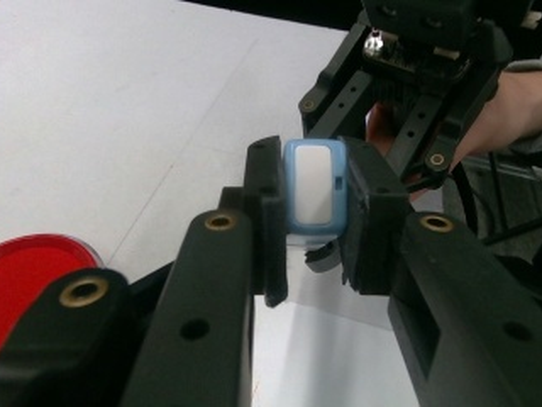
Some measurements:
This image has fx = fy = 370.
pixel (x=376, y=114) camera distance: 21.6 cm
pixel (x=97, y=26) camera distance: 40.6 cm
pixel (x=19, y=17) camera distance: 40.6 cm
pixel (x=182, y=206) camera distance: 25.2 cm
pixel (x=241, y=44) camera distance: 40.1 cm
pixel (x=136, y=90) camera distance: 33.5 cm
